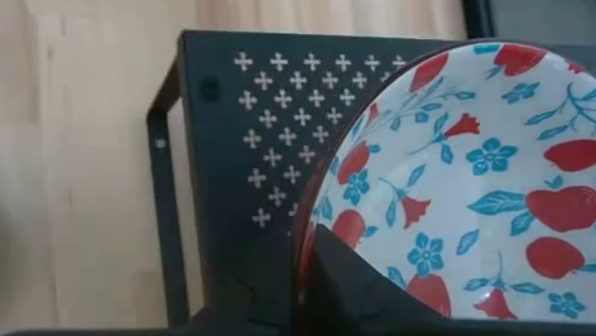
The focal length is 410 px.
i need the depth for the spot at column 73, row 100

25.6 centimetres

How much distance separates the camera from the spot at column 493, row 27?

42.1 centimetres

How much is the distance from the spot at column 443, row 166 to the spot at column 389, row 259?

3.7 centimetres

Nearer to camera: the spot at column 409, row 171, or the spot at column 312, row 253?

The spot at column 312, row 253

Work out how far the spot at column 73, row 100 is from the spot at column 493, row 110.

24.2 centimetres

